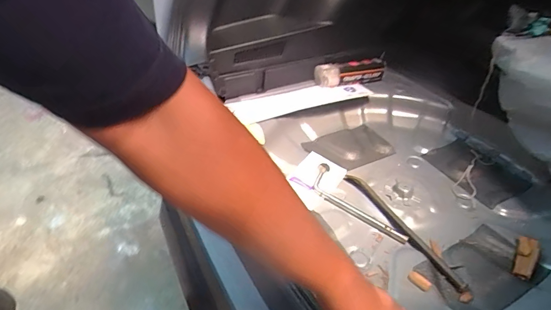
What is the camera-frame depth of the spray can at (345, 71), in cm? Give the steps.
Edges: (314, 77), (384, 69)
Actual size across the line of sight ≈ 22.7 cm
Apparent size = √((384 − 314)² + (77 − 69)²) = 70 px
Focal length ≈ 360 px
Distance from the camera = focal length × actual size ÷ apparent size = 360 × 22.7 ÷ 70 = 116.7 cm
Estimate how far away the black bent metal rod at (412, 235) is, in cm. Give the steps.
Edges: (348, 174), (466, 291)
Actual size across the line of sight ≈ 36.7 cm
Apparent size = √((466 − 348)² + (291 − 174)²) = 166 px
Distance from the camera = focal length × actual size ÷ apparent size = 360 × 36.7 ÷ 166 = 79.6 cm
